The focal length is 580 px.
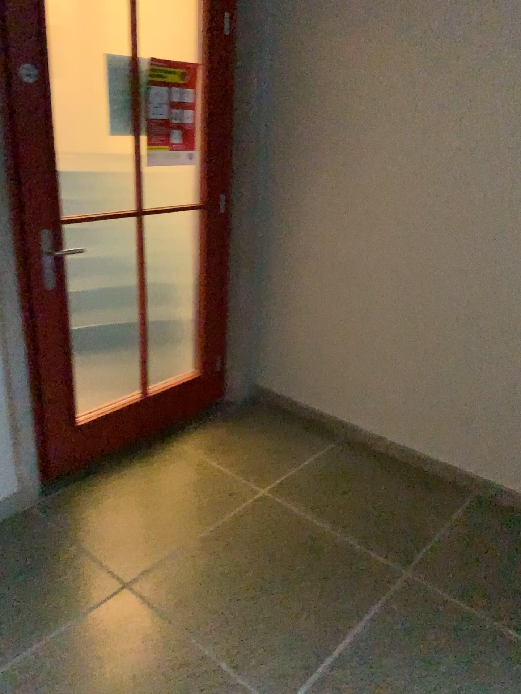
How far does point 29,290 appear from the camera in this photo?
7.04 feet

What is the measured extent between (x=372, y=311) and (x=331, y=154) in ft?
2.45

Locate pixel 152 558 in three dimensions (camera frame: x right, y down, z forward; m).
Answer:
(-0.39, 0.79, 2.07)

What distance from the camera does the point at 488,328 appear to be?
2.35 metres

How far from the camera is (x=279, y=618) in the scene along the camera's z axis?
1.87m

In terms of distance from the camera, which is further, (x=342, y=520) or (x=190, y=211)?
(x=190, y=211)

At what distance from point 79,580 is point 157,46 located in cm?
238

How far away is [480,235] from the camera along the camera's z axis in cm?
228

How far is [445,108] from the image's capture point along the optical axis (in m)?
2.25

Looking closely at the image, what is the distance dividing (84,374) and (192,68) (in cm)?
143

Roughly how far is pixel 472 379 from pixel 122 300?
156 cm

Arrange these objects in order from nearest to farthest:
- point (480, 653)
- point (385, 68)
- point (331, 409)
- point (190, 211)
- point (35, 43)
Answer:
point (480, 653)
point (35, 43)
point (385, 68)
point (190, 211)
point (331, 409)

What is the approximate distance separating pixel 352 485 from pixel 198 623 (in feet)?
3.26

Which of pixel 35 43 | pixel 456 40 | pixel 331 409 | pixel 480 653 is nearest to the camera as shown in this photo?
pixel 480 653

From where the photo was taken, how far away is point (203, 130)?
2.67 meters

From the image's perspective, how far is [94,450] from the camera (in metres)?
2.65

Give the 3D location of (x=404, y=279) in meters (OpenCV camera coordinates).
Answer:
(0.64, -0.27, 2.56)

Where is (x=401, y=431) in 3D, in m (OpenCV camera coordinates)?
(0.68, 0.44, 2.76)

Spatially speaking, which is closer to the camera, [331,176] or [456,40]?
[456,40]

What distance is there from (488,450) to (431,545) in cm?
53

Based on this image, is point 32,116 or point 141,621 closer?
point 141,621

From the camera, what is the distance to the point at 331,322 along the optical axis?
2.87 m

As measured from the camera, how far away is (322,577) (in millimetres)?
2045
